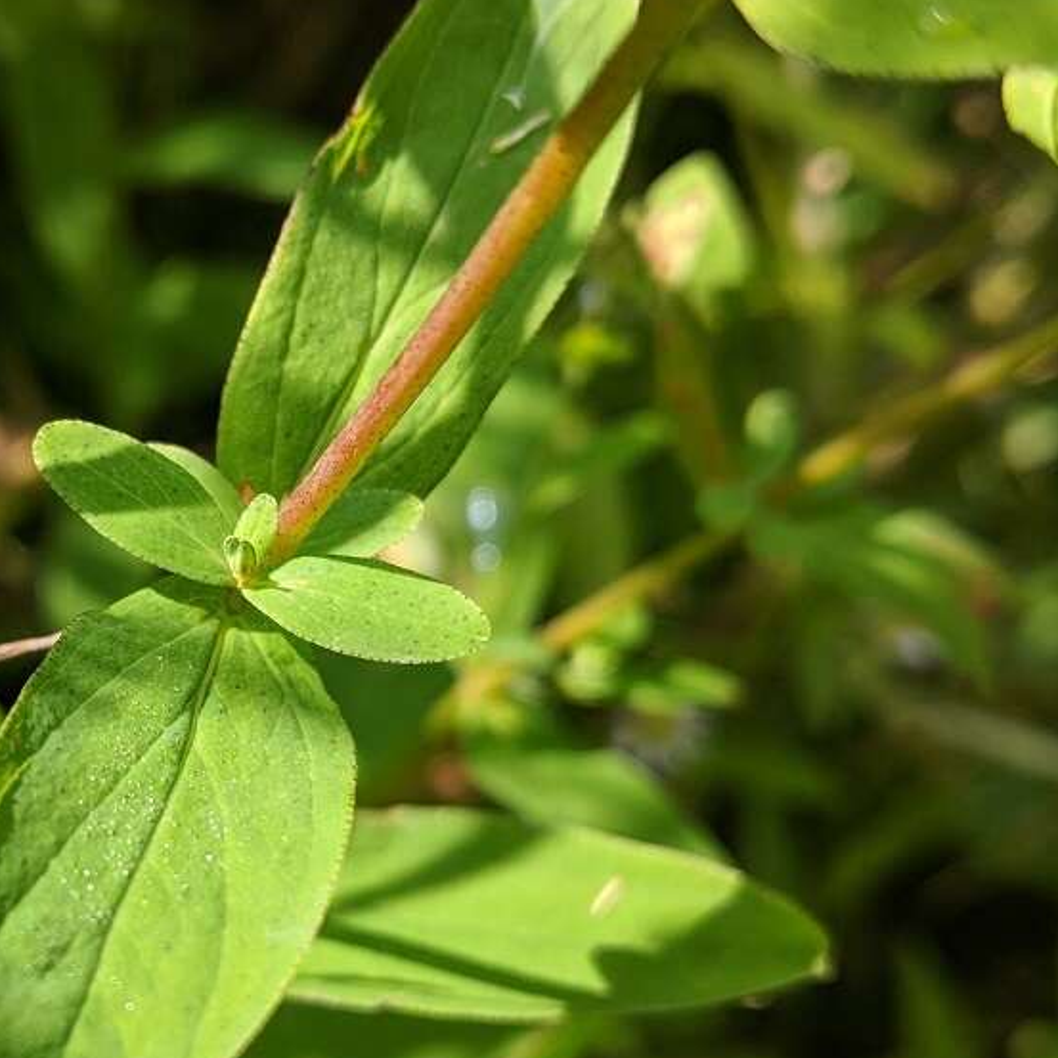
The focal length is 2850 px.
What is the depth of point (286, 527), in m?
0.149
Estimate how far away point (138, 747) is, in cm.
14.8
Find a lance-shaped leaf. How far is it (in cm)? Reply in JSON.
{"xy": [119, 913], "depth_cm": 14.7}
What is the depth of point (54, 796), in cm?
14.6
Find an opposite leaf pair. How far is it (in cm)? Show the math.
Position in the image: (242, 546)
Opposite edges: (35, 448), (484, 641)
Size in pixels = √((484 - 35)² + (641 - 448)²) = 489 px
Actual size ≈ 2.5 cm
Distance = focal length × actual size / size in pixels = 2850 × 2.5 / 489 = 14.6 cm
